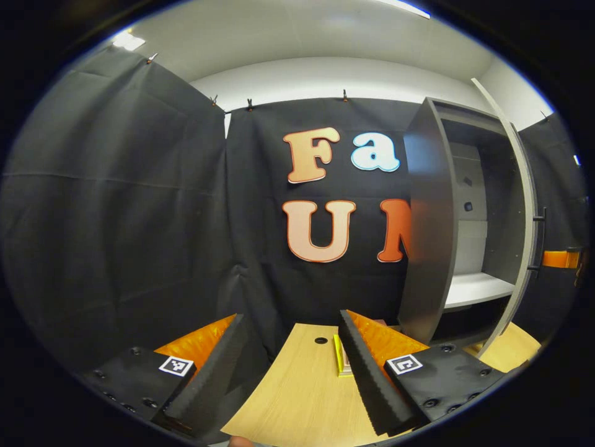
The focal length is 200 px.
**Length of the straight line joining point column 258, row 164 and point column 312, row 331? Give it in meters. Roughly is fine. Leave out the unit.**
1.02

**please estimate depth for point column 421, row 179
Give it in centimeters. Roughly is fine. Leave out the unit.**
58

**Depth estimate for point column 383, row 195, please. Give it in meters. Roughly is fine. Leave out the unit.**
0.87

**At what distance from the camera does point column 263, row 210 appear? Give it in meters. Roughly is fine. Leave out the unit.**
1.05

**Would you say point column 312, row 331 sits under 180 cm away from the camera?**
yes

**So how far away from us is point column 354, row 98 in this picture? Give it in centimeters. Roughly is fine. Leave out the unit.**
92

